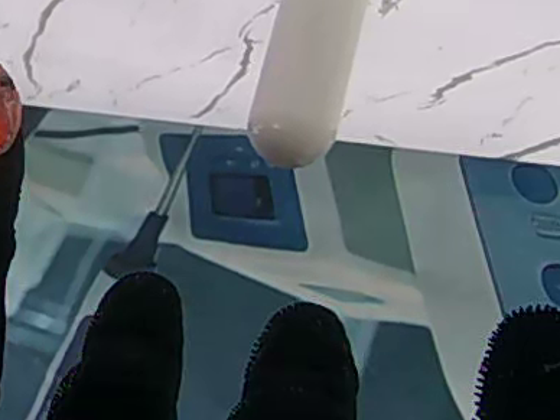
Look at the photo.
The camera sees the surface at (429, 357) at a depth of 20.2 inches.
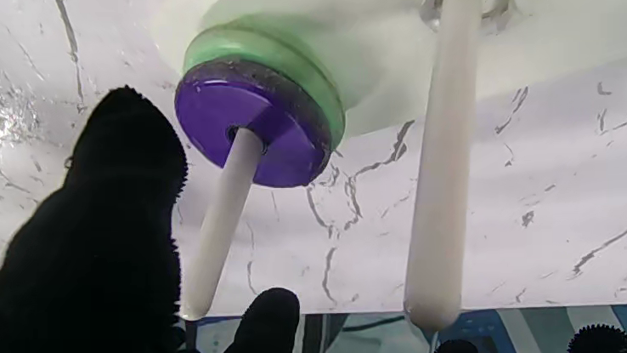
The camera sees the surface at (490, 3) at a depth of 4.7 inches.
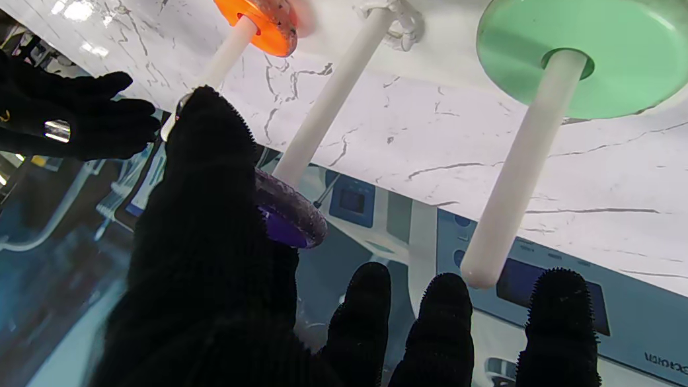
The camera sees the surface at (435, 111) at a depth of 8.6 inches.
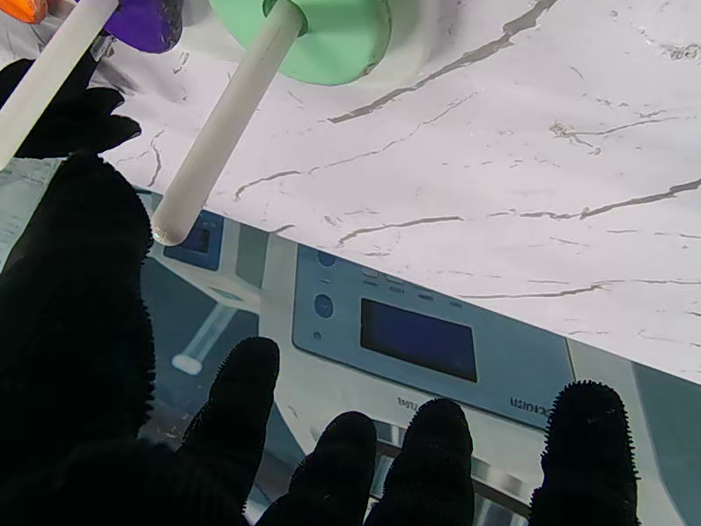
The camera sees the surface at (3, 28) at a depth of 10.7 inches.
